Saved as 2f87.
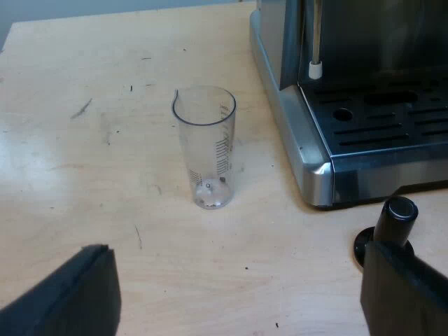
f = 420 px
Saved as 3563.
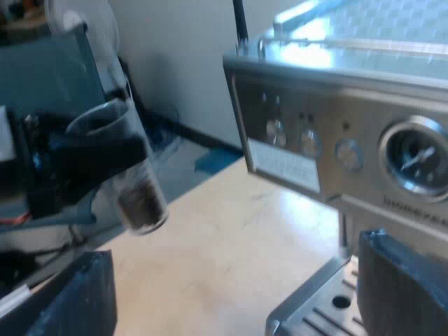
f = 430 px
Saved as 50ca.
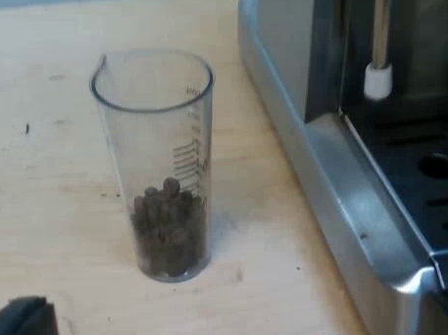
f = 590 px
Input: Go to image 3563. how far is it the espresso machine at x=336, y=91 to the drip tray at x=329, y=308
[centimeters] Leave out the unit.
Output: 27.6
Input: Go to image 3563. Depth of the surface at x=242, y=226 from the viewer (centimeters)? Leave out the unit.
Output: 66.3
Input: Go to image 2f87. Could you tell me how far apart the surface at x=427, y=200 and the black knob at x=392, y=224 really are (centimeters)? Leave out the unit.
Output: 11.5
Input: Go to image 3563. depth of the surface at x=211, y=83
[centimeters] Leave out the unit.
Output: 208.4
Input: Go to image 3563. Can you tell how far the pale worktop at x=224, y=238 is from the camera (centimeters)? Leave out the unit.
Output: 65.0
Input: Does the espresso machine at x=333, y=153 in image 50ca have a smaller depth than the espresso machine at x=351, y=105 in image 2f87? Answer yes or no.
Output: yes
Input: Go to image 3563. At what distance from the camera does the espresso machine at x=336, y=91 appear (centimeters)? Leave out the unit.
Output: 22.8
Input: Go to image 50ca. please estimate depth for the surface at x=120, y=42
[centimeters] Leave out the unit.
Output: 51.7
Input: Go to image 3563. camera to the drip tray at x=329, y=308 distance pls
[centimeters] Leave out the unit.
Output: 43.4
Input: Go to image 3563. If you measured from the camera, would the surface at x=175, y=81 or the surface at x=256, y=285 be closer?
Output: surface at x=256, y=285
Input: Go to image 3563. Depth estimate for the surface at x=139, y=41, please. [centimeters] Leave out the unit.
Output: 243.2
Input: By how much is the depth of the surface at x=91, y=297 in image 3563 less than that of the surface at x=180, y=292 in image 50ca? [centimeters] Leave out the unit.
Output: 21.1
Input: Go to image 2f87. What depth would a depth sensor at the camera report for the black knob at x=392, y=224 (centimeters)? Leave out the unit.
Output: 31.9
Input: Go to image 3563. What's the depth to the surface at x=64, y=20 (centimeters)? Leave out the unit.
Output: 156.9
